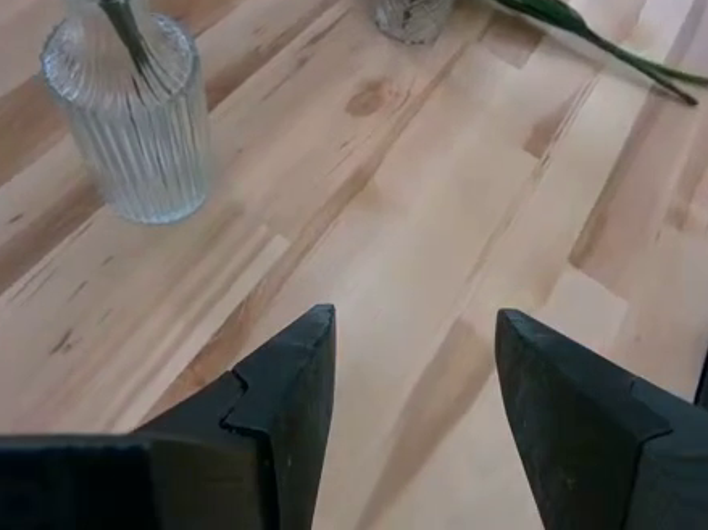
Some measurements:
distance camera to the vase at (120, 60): 188 millimetres
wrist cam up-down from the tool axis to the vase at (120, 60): up 54 millimetres
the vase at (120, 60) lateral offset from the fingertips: left 103 millimetres
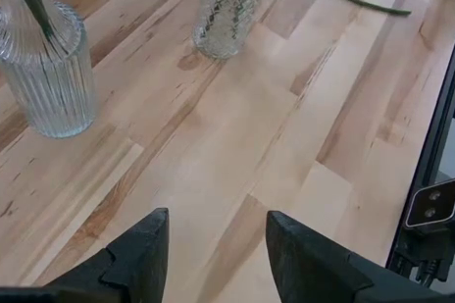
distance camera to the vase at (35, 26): 178 millimetres
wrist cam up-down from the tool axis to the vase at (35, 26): up 71 millimetres
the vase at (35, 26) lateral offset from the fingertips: left 100 millimetres
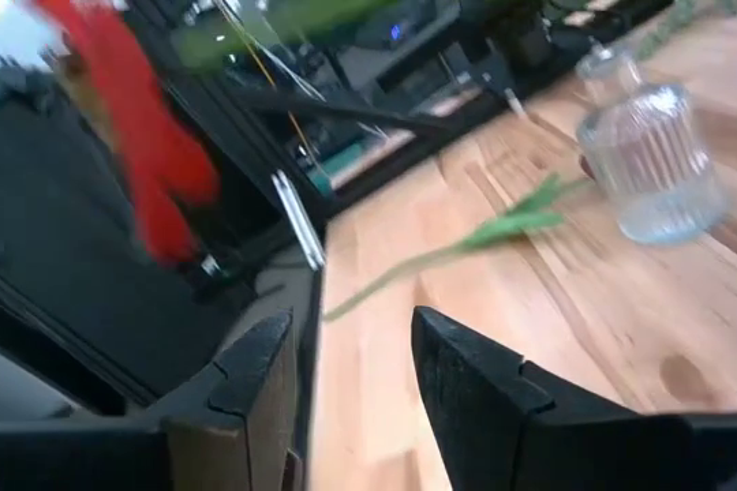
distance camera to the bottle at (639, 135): 254 millimetres
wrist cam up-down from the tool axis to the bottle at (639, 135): up 26 millimetres
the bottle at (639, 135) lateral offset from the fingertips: right 175 millimetres
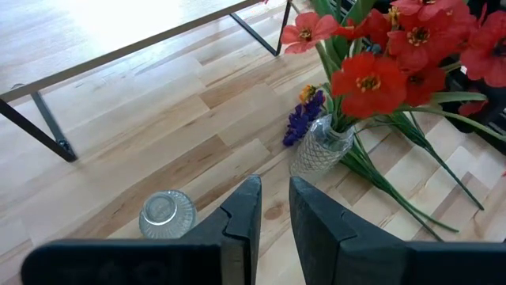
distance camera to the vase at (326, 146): 299 millimetres
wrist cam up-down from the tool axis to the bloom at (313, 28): up 71 millimetres
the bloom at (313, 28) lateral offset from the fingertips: right 32 millimetres
